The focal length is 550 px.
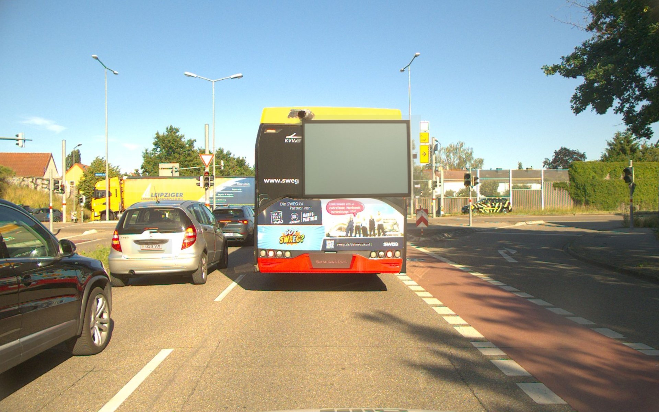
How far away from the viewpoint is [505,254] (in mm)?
16951

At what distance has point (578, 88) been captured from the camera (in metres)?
14.6

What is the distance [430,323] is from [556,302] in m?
2.77

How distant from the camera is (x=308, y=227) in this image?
9.01 m

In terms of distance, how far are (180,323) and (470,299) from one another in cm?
464

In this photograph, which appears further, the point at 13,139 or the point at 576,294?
the point at 13,139

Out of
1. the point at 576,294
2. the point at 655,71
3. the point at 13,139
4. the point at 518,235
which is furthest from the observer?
the point at 13,139

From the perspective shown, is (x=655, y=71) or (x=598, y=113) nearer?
(x=655, y=71)

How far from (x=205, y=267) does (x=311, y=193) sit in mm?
3011

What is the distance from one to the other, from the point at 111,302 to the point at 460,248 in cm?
1461

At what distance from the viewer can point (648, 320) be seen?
7.60m

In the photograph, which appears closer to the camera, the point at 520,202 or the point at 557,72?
the point at 557,72

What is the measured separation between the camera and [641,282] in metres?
11.2

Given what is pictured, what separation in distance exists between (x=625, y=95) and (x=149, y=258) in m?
12.5

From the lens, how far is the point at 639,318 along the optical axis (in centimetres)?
769

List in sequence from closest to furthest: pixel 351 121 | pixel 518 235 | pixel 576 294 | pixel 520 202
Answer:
pixel 351 121
pixel 576 294
pixel 518 235
pixel 520 202

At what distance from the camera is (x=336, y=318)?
298 inches

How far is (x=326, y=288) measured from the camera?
1000 cm

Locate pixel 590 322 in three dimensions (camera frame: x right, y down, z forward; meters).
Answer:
(3.39, 1.51, 7.35)

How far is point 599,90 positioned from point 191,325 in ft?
39.7

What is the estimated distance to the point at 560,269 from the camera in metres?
13.4

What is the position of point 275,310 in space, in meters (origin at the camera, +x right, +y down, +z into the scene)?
(-0.86, 1.47, 7.93)

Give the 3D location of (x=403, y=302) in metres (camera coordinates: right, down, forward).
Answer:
(1.07, 1.48, 8.64)
